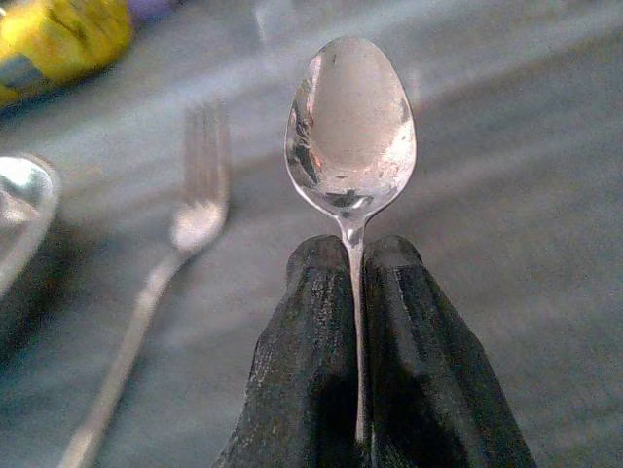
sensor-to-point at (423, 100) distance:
17 cm
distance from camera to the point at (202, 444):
10 cm
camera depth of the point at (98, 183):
22 cm
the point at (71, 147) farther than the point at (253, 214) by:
11 cm
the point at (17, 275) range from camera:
14 cm
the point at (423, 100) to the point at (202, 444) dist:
15 cm
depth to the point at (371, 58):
13 cm
